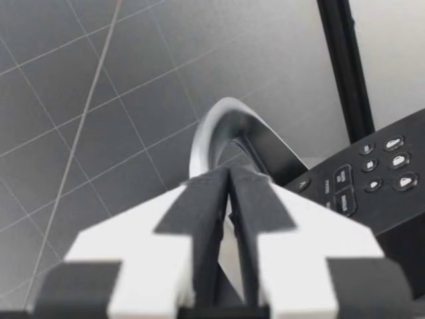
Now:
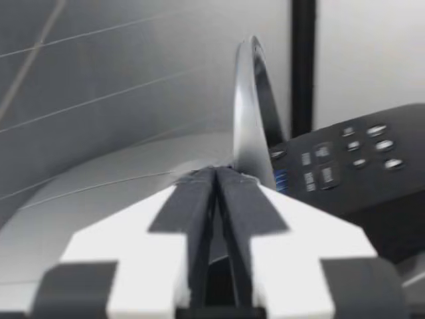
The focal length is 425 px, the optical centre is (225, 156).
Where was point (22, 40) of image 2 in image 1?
[71, 109]
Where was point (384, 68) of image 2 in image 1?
out of view
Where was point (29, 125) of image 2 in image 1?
[90, 181]
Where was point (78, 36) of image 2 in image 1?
[119, 96]
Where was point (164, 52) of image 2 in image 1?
[203, 93]
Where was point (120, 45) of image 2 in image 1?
[160, 95]
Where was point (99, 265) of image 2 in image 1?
on the gripper
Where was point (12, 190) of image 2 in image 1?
hidden
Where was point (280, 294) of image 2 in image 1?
on the gripper
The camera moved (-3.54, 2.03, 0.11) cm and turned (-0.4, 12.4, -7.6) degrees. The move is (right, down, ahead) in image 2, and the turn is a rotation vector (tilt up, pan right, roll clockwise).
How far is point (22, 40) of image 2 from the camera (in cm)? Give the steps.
Match in image 1: (71, 109)
Lens distortion: small
Corrected for the turn = (71, 109) rotated by (0.4, -12.4, 7.6) degrees = (-35, 72)
Parallax in x = -35 - 22 = -57 px
Pixels from centre = -35 - 225 = -260 px
Depth = (focal length * move right - pixels from centre * move ahead) / parallax = (425 * (-3.54) - (-260) * 0.11) / (-57) = (-1504.5 - (-28.6)) / (-57) = -1475.9 / (-57) = 25.9 cm
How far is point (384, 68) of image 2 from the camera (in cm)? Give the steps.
Match in image 1: out of view, so can't triangulate
Estimated depth ≈ 47.7 cm
